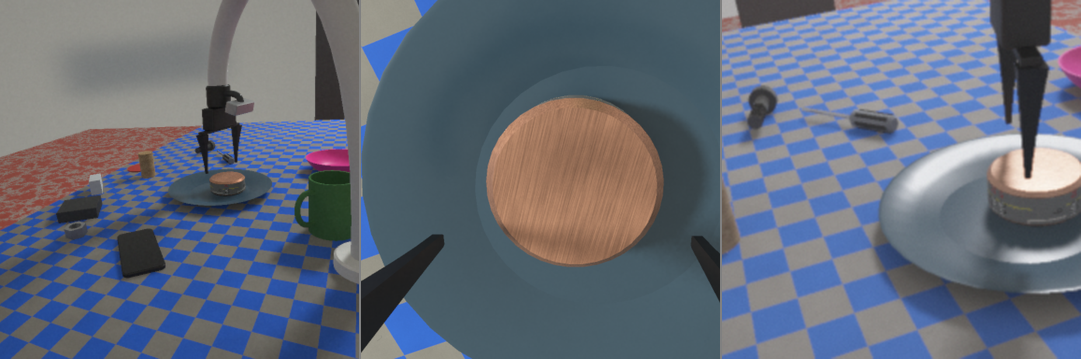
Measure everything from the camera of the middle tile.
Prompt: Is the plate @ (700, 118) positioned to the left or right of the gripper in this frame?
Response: right

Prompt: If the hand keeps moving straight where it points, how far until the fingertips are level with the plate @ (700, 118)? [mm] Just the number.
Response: 55

